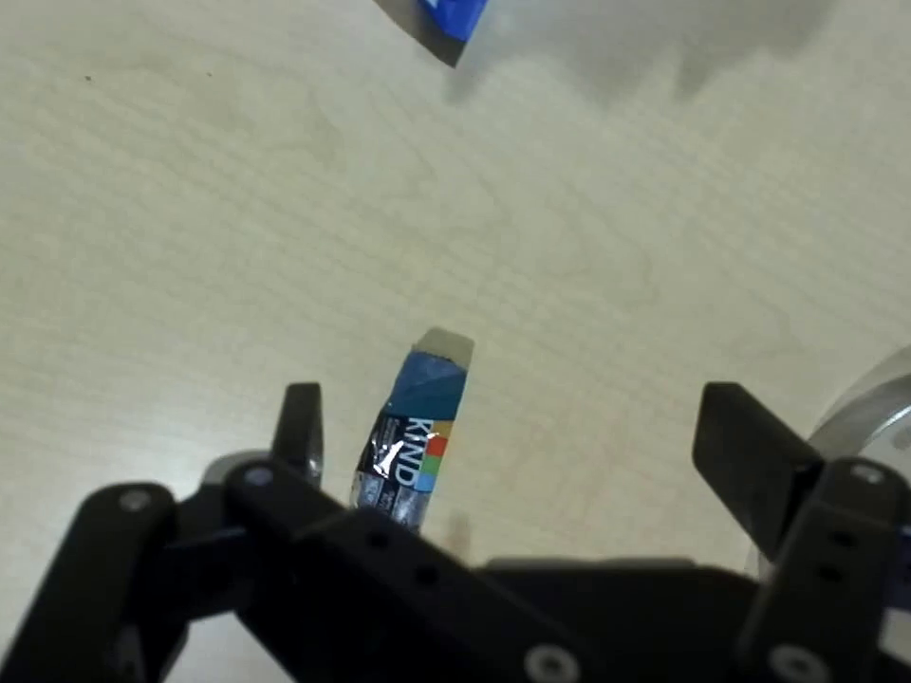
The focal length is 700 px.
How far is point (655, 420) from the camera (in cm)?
34.8
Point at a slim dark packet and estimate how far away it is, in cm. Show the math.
Location: (418, 432)
Opposite edges: (381, 411), (448, 436)
Span in the image = √((448 - 381)² + (436 - 411)²) = 72 px
Actual span ≈ 3.4 cm
Depth = focal length · actual span / span in the image = 700 · 3.4 / 72 = 33.1 cm
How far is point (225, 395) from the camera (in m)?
0.337
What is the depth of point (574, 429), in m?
0.348
